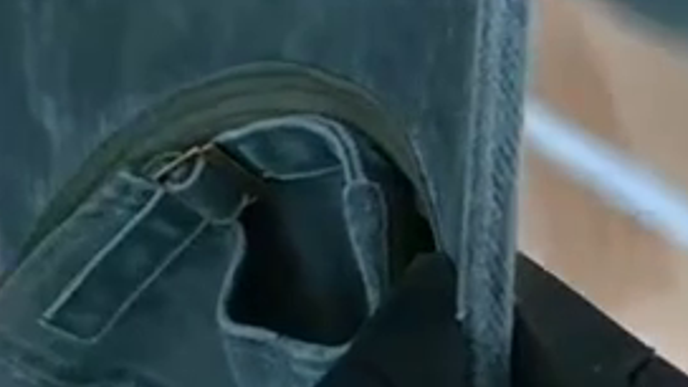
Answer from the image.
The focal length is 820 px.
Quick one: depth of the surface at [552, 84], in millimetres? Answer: 368 mm
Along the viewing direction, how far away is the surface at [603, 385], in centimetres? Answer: 6.8 cm
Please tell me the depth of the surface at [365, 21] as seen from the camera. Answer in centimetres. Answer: 15.2 cm
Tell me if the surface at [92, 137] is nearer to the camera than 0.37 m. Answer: yes
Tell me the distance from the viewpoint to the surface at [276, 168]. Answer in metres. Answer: 0.163 m
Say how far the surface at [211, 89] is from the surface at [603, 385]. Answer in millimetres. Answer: 124 mm
